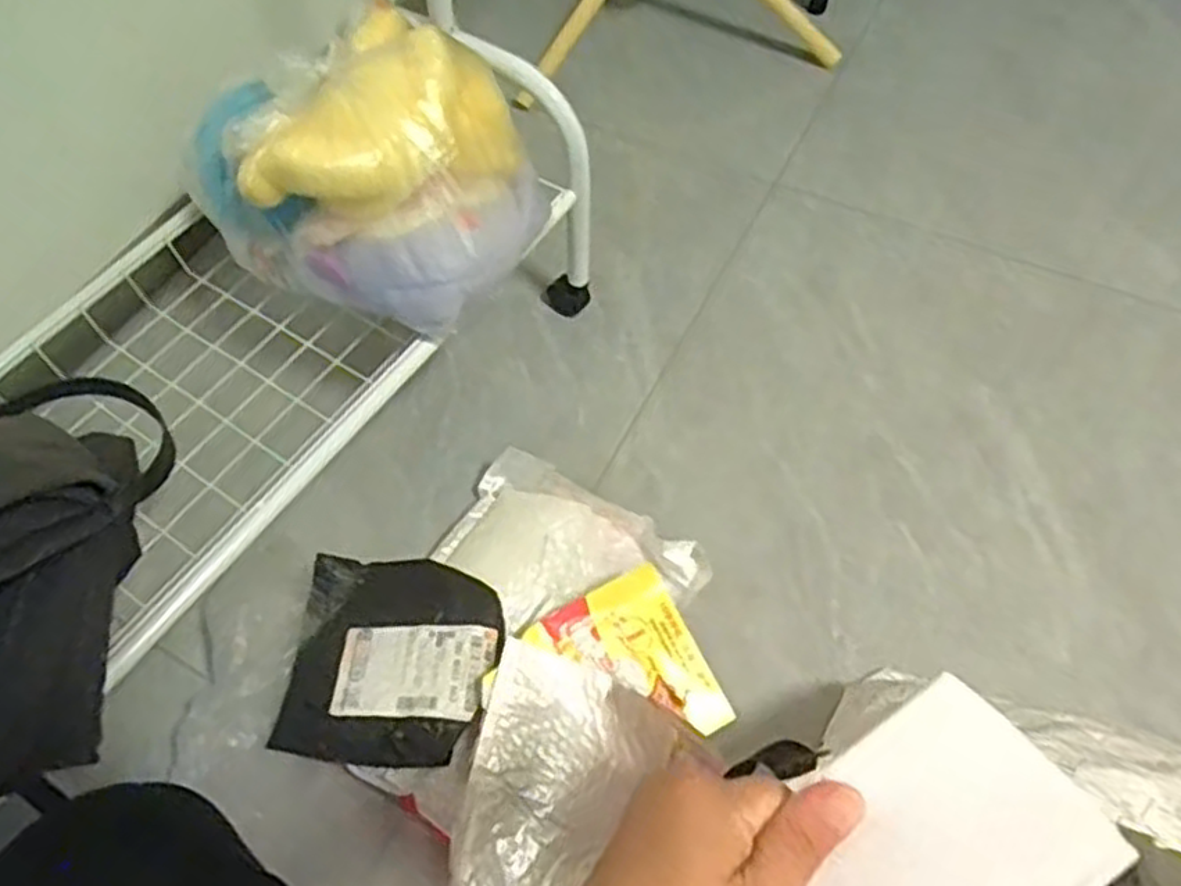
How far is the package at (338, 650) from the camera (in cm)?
73.6
